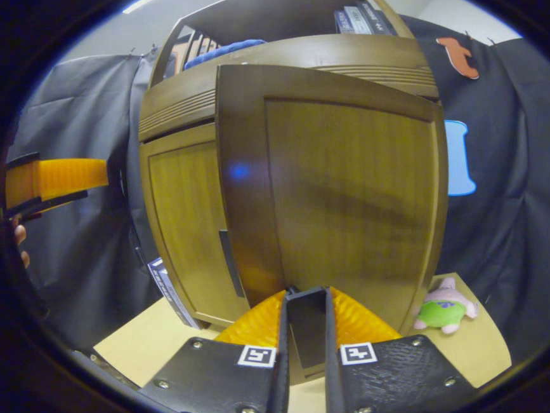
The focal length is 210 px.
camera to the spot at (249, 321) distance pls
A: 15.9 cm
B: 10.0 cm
B
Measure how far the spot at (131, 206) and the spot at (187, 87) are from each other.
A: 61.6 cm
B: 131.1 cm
A
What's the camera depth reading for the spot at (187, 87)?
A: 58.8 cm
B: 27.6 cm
B
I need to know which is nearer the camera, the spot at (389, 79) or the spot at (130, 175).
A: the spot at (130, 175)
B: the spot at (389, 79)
B
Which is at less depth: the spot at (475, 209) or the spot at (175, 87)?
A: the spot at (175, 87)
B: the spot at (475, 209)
A
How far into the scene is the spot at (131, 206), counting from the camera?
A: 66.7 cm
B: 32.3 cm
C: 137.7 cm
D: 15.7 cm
A
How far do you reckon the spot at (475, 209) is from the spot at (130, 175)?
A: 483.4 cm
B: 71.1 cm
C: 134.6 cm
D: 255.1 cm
C
